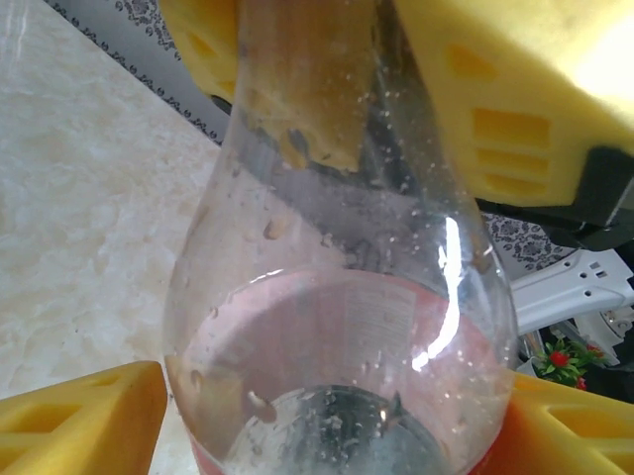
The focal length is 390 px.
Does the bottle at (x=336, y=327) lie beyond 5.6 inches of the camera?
no
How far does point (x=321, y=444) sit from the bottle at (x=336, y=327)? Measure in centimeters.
1.9 centimeters
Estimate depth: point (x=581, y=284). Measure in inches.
14.8 inches
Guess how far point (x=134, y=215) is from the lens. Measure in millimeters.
466 millimeters
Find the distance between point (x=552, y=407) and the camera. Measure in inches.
2.8 inches
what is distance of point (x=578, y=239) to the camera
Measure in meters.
0.214 meters
